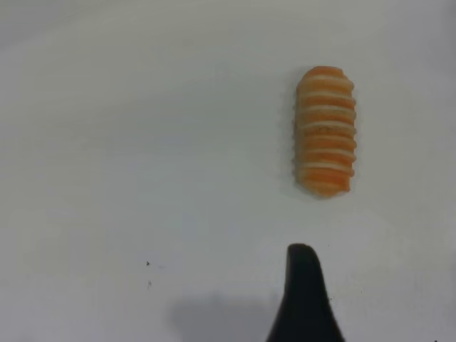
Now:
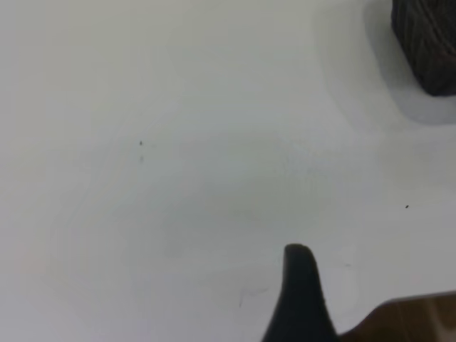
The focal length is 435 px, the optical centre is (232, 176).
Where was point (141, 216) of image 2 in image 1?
out of view
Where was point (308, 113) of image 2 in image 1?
[328, 225]
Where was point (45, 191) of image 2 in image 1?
[49, 327]
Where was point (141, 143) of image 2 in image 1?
[148, 263]
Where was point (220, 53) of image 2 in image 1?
[230, 147]
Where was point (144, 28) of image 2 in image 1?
[144, 114]
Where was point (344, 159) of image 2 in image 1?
[368, 285]
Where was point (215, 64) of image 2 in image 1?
[225, 161]
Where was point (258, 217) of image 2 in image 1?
out of view
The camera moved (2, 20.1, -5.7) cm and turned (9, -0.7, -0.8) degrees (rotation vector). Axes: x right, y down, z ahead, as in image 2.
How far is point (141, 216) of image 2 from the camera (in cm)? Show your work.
Match in image 1: out of view, so can't triangulate
Depth ≈ 45.8 cm
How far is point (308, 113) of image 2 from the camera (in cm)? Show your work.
Match in image 1: (328, 225)
Lens distortion: small
Corrected for the turn = (328, 225) rotated by (-9, 0.7, 0.8) degrees = (335, 298)
Disparity in y = 298 - 113 = 185 px
Pixels from centre = 298 - 176 = 122 px
Depth = (focal length · move down - pixels from centre · move ahead) / disparity = (435 · 20.1 - 122 · (-5.7)) / 185 = (8743.5 - (-695.4)) / 185 = 9438.9 / 185 = 51.0 cm
